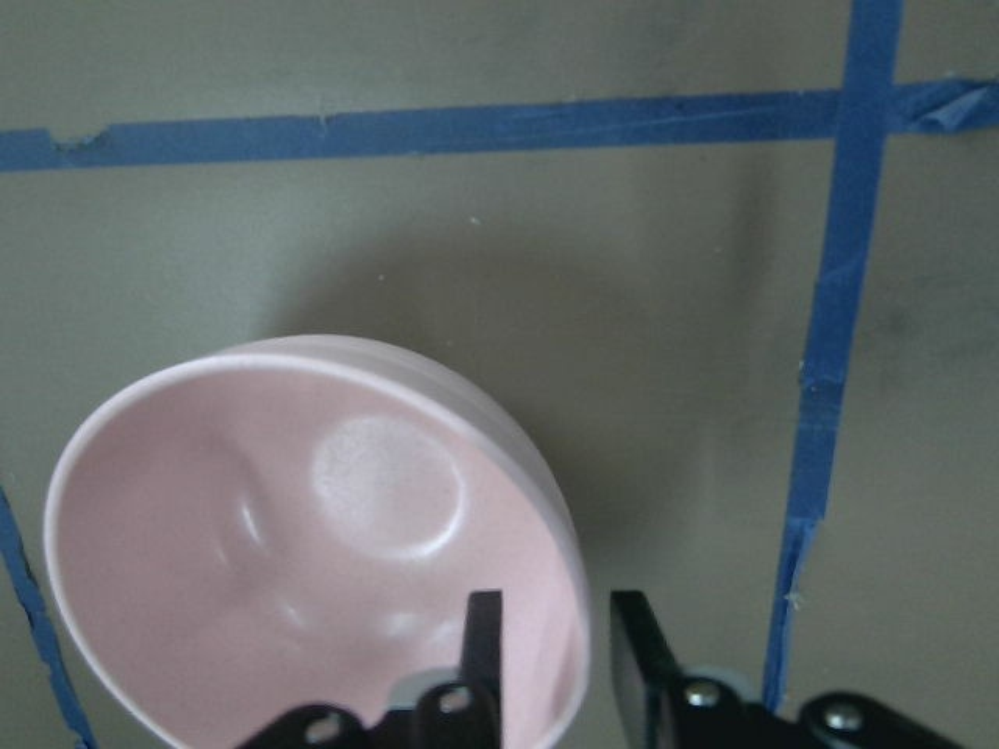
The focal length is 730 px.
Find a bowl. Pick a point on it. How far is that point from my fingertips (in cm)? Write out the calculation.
Where the fingertips would meet: pixel (556, 637), depth ≈ 16.0 cm
Bowl: pixel (281, 546), depth ≈ 20.3 cm
Ahead = object depth − fingertip depth = 20.3 − 16.0 = 4.3 cm
Right of the fingertips ≈ -7.4 cm
Down from the fingertips ≈ -1.0 cm
Distance = √(ahead² + right² + down²) = √(4.3² + (-7.4)² + (-1.0)²) = 8.6 cm
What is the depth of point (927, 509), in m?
0.185
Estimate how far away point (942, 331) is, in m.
0.167
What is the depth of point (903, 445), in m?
0.179
